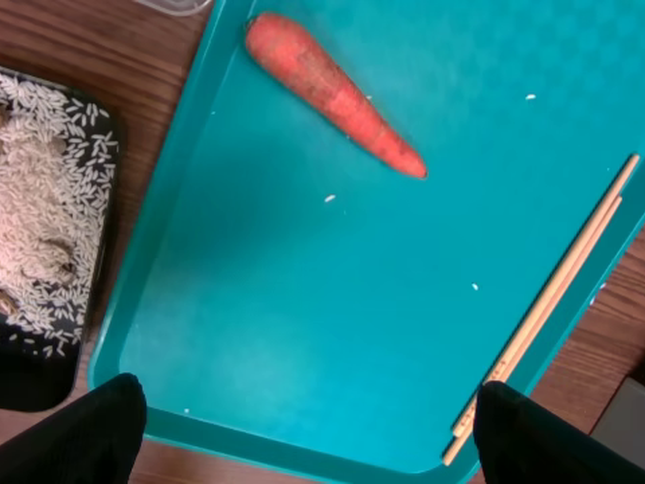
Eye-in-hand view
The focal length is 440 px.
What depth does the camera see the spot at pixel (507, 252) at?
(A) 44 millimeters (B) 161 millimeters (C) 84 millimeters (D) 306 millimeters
D
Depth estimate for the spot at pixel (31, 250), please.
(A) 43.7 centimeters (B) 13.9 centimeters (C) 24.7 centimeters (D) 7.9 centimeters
C
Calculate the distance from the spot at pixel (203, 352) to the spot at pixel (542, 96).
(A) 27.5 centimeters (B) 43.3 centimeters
A
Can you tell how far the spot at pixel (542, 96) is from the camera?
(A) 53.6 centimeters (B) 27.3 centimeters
B
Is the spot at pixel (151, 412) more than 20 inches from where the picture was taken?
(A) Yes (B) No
B
